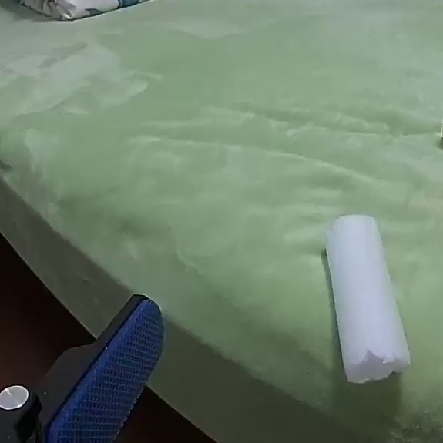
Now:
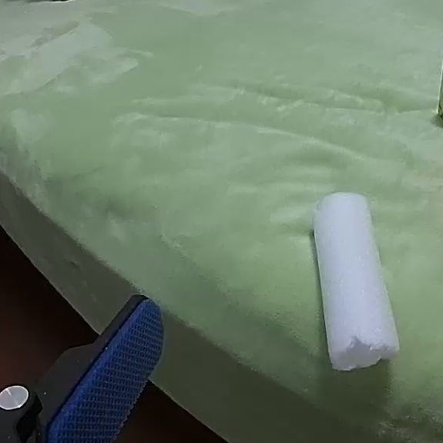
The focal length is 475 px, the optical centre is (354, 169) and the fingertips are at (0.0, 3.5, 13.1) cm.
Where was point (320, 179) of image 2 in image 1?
[330, 201]
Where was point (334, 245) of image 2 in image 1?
[346, 264]
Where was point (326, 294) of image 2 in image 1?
[339, 311]
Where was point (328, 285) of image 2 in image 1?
[341, 302]
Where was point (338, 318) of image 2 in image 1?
[352, 333]
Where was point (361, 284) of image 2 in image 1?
[373, 301]
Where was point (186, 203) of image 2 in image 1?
[200, 223]
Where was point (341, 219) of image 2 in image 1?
[353, 240]
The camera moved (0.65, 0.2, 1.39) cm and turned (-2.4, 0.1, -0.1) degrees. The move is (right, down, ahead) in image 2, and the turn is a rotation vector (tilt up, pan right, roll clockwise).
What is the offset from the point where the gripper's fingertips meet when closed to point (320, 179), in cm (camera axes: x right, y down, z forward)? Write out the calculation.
Match in image 1: (330, 201)
Lens distortion: small
Corrected for the turn = (330, 201) rotated by (2.4, -0.1, 0.1) degrees = (329, 181)
Parallax in x = 329 − 320 = 9 px, too small to triangulate
Depth ≈ 34.9 cm
Right of the camera = (x − centre x) × depth / focal length = (320 − 354) × 34.9 / 475 = -2.5 cm
Down from the camera = (y − centre y) × depth / focal length = (179 − 169) × 34.9 / 475 = 0.7 cm
Offset = (right, down, depth) − fingertips = (-2.5, 0.7, 34.9) − (0.0, 3.5, 13.1) = (-2.5, -2.8, 21.8) cm
Between the fingers? no
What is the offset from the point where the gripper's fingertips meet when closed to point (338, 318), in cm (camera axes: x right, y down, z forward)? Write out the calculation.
Match in image 1: (352, 333)
Lens distortion: small
Corrected for the turn = (352, 333) rotated by (2.4, -0.1, 0.1) degrees = (351, 311)
Parallax in x = 351 − 338 = 13 px
Pixels from centre = 351 − 354 = -3 px
Depth = (focal length × move right − pixels from centre × move ahead) / parallax = (475 × 0.65 − (-3) × 1.39) / 13 = (308.75 − (-4.17)) / 13 = 312.92 / 13 = 24.1 cm
Right of the camera ≈ -0.9 cm
Down from the camera ≈ 7.8 cm
Offset = (right, down, depth) − fingertips = (-0.9, 7.8, 24.1) − (0.0, 3.5, 13.1) = (-0.9, 4.3, 11.0) cm
Between the fingers? no
